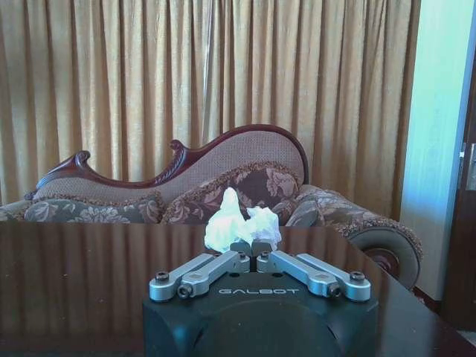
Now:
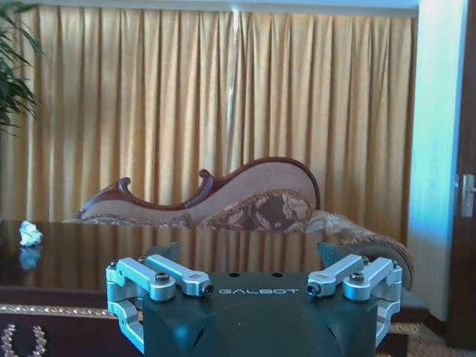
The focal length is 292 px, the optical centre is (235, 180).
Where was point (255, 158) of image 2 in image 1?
[236, 126]
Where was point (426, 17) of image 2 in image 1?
out of view
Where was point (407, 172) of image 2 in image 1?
[401, 141]
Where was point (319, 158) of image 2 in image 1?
[307, 125]
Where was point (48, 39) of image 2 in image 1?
out of view
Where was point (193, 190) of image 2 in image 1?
[166, 164]
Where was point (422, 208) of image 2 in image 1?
[419, 180]
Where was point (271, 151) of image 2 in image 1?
[253, 118]
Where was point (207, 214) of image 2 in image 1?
[179, 192]
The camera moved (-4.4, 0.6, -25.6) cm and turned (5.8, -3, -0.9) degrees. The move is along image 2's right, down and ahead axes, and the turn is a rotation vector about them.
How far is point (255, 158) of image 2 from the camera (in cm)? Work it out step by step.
In image 1: (236, 126)
Lens distortion: small
With the camera's turn undone = (236, 126) rotated by (-5.8, 3, 0.9) degrees = (252, 156)
Parallax in x = 252 − 255 = -3 px, too small to triangulate
Depth ≈ 257.4 cm
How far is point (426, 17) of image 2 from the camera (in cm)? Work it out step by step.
In image 1: out of view, so can't triangulate
Depth ≈ 204.7 cm
